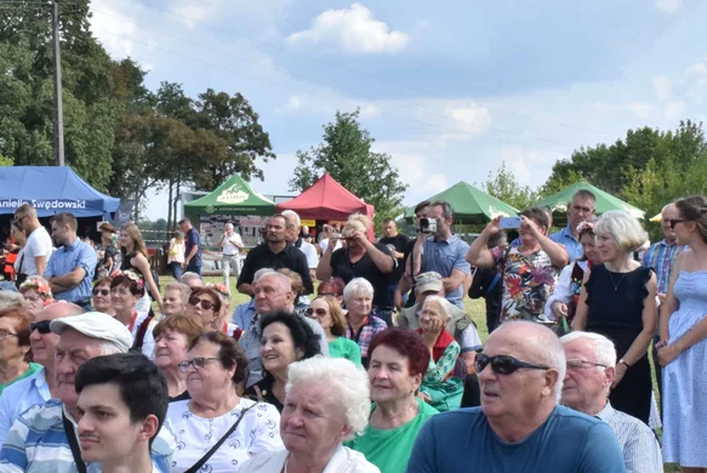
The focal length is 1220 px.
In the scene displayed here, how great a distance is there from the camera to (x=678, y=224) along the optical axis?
6894 millimetres

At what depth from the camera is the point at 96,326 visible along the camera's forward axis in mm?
4031

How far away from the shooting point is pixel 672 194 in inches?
2248

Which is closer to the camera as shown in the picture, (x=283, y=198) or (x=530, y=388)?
(x=530, y=388)

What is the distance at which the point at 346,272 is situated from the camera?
9.92 metres

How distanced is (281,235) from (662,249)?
9.46 feet

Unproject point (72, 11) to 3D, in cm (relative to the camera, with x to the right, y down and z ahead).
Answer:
(-1436, -1145, 6283)

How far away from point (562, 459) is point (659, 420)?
4.61 m

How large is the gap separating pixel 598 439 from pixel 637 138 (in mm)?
79135

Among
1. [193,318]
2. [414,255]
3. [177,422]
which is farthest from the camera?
[414,255]

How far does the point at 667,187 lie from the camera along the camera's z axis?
197 feet

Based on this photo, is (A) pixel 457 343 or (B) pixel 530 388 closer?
(B) pixel 530 388

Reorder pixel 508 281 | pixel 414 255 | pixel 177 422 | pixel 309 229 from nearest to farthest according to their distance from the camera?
pixel 177 422
pixel 508 281
pixel 414 255
pixel 309 229

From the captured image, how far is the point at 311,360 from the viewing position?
4117 mm

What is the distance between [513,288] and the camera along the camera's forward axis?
8.59 meters

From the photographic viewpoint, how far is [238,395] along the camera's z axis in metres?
4.97

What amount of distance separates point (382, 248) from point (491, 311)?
120 centimetres

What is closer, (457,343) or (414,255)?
(457,343)

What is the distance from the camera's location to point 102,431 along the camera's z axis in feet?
10.7

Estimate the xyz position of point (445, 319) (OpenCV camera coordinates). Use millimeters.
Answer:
(545, 492, 7193)

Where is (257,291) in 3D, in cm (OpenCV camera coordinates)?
(-58, 34, 740)

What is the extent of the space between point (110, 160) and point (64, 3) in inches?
322

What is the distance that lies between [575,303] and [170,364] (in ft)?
10.6
